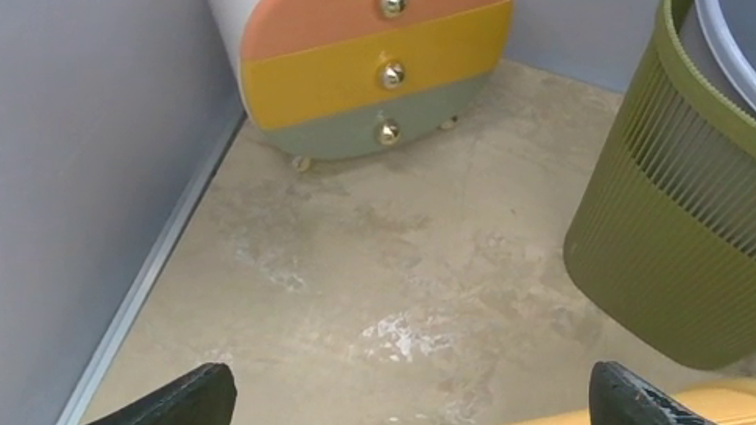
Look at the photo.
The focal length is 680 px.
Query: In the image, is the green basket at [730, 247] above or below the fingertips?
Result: In the image, the green basket at [730, 247] is above the fingertips.
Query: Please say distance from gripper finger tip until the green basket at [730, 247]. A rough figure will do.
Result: Close to 35 centimetres.
